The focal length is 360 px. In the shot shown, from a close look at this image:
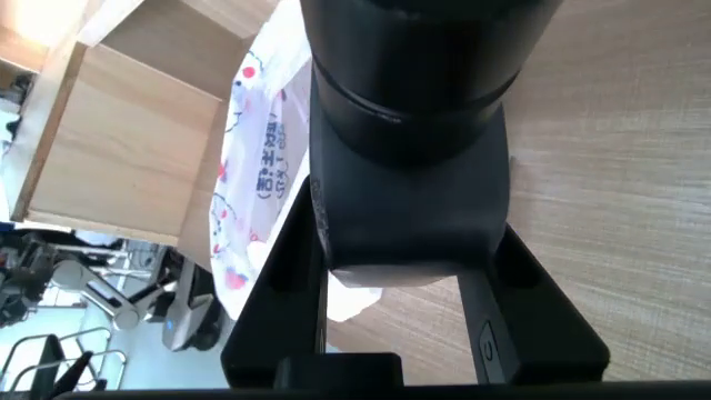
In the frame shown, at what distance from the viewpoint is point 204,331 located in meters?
1.74

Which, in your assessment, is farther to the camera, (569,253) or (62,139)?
(62,139)

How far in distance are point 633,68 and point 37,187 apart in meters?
0.83

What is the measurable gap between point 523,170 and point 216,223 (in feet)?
1.08

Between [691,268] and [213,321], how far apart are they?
1.86 m

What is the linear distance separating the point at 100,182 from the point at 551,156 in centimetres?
73.3

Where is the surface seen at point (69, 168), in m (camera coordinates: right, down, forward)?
(-0.505, -0.053, 0.639)

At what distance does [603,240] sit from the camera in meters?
0.26

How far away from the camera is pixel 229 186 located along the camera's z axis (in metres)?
0.43

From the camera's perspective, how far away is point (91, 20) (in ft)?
1.82

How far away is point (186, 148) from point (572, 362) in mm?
790

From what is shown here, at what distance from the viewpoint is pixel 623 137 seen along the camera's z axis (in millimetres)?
266

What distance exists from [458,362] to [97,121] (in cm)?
70.8

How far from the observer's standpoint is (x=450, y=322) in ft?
1.04

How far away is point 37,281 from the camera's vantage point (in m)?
1.23

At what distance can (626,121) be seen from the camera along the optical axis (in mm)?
268

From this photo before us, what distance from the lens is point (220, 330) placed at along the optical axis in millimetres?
1770

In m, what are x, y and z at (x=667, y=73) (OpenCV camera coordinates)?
(0.223, -0.089, 0.258)

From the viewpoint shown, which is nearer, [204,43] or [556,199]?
[556,199]

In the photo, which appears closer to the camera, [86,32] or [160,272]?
[86,32]

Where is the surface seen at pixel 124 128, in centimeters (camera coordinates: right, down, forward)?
(-43.1, -13.1, 67.9)

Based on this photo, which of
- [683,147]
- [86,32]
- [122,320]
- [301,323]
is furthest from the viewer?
[122,320]

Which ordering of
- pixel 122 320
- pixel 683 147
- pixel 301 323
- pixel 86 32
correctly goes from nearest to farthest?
pixel 301 323 → pixel 683 147 → pixel 86 32 → pixel 122 320
